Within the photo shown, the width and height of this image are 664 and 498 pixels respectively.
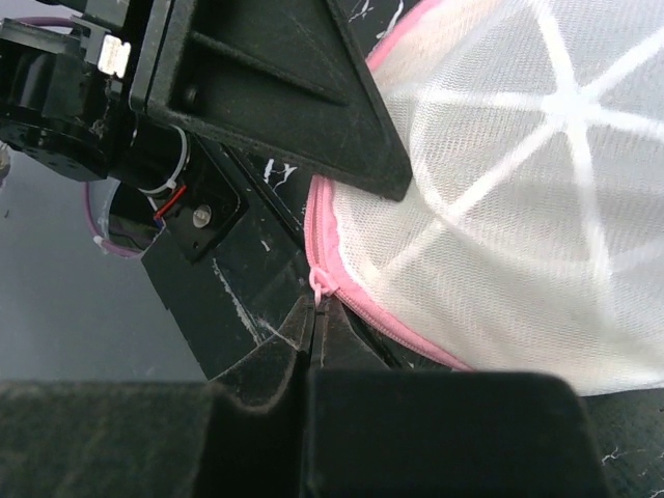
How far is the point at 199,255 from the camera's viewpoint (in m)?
0.363

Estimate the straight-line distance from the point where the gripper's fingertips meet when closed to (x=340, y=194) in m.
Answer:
0.038

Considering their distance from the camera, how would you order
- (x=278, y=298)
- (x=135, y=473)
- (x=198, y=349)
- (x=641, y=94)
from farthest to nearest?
(x=198, y=349)
(x=278, y=298)
(x=641, y=94)
(x=135, y=473)

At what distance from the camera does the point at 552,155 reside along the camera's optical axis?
0.122 meters

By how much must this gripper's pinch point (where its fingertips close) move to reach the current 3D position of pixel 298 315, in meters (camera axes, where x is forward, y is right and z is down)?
(-0.029, -0.004, -0.001)

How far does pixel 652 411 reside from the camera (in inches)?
7.71

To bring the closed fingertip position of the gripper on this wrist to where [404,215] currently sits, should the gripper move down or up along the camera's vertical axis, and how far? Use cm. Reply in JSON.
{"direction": "up", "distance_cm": 3.0}

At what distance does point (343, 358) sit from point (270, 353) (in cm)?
1.6

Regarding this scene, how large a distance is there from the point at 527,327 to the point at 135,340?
0.342 meters

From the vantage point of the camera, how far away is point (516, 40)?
128mm

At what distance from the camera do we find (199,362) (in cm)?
33.9

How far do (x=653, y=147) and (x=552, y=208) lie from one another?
0.028 metres

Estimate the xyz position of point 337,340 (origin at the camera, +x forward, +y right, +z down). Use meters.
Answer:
(0.101, 0.001, 0.021)

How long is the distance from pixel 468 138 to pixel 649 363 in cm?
8.4

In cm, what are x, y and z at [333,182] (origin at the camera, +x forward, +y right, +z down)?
(15.0, 0.1, -2.2)

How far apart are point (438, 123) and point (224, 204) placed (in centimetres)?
25.2

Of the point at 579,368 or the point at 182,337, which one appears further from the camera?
the point at 182,337

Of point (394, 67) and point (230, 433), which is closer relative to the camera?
point (230, 433)

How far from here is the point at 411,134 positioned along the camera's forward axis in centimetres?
13.9

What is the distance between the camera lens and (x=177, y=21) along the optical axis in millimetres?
119

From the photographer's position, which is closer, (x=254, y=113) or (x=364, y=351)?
(x=364, y=351)

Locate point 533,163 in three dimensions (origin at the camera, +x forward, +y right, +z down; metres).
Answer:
(0.124, 0.056, -0.024)

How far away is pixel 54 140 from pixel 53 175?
10.70 inches

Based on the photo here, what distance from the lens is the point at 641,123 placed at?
0.114m

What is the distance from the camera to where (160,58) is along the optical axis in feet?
0.395

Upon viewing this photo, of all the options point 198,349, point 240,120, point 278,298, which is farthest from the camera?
point 198,349

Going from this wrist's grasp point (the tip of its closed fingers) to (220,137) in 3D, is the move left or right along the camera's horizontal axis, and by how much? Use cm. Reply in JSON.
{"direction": "left", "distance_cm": 2.8}
